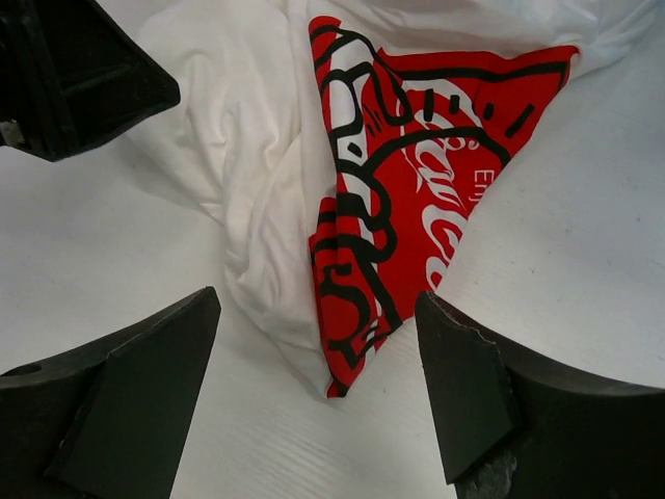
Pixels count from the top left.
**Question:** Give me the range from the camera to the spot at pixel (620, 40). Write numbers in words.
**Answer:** Thirty-one centimetres.

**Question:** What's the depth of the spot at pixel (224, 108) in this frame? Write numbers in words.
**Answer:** Twenty-seven centimetres.

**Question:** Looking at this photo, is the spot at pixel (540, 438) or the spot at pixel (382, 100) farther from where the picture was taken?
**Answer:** The spot at pixel (382, 100).

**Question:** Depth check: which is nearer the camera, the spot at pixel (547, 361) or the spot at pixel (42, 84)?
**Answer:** The spot at pixel (547, 361).

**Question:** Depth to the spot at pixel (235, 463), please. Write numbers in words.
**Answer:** Twenty-five centimetres.

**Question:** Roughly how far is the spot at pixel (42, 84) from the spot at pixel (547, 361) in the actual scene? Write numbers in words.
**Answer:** Eighteen centimetres.

